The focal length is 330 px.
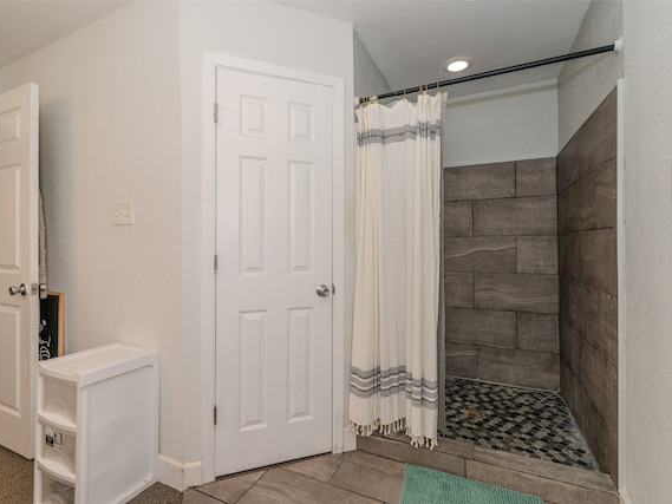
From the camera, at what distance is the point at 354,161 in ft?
6.38

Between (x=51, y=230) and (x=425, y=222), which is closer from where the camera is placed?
(x=425, y=222)

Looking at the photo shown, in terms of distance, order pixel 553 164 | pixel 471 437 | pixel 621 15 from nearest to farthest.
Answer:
pixel 621 15 < pixel 471 437 < pixel 553 164

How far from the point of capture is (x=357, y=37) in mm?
2079

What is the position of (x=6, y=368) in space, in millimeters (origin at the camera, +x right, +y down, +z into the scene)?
(-1926, 683, 1929)

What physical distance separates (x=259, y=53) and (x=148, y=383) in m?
1.80

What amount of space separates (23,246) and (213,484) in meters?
1.66

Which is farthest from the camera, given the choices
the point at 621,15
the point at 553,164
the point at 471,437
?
the point at 553,164

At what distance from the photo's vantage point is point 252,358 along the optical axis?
1.75m

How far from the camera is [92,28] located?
1.94 metres

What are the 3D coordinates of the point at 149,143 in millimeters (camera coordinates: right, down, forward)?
(-972, -566, 1725)

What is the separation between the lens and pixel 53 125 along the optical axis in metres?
2.10

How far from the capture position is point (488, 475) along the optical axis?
5.42ft

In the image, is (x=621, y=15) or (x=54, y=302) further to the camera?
(x=54, y=302)

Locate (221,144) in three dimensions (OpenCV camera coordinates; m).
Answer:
(-0.58, -0.55, 1.69)

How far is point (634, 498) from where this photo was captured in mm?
1340

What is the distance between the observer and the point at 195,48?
1.66 meters

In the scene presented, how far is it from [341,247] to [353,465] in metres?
1.17

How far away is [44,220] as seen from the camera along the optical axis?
2.10 m

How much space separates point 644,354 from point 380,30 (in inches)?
83.1

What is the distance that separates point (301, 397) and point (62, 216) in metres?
1.84

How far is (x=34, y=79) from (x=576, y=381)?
408 cm
